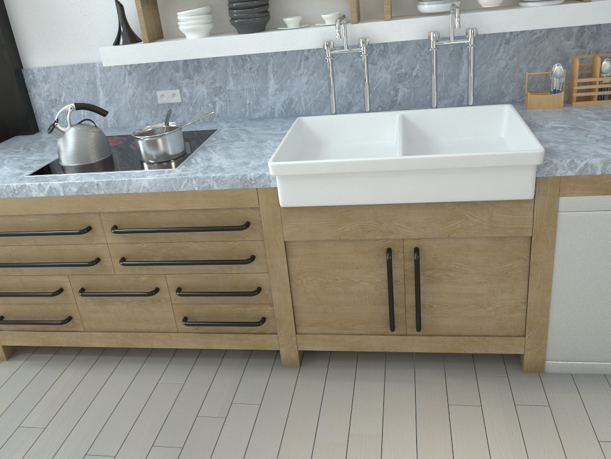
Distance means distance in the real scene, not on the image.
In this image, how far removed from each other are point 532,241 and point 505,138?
63 centimetres

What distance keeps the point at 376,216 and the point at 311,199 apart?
0.27 m

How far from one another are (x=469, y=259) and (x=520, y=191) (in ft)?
1.15

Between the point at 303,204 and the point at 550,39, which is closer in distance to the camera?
the point at 303,204

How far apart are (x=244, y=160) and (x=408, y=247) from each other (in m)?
0.79

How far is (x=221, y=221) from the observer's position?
2427 millimetres

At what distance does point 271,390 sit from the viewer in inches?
101

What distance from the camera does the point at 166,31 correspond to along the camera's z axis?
10.0ft

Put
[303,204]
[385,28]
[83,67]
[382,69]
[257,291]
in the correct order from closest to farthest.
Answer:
[303,204] → [257,291] → [385,28] → [382,69] → [83,67]

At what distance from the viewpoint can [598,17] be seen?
2.52m

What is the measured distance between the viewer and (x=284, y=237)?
7.87ft

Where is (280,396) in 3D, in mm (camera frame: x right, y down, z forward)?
(-107, 728, 2516)

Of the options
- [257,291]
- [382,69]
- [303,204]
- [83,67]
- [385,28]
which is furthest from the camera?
[83,67]

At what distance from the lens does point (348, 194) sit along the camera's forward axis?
88.5 inches

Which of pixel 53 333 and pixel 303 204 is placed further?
pixel 53 333

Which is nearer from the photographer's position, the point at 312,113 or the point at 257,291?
the point at 257,291

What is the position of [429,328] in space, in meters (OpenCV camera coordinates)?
(0.54, 0.43, 2.49)

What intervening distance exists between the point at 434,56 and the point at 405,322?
1225 millimetres

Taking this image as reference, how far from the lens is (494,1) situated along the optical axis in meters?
2.57

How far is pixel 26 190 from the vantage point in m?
2.49

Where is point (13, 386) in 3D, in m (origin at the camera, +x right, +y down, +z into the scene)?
(-1.41, 0.76, 2.77)

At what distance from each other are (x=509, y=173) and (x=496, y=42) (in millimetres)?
1010

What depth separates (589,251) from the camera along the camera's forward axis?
222 cm
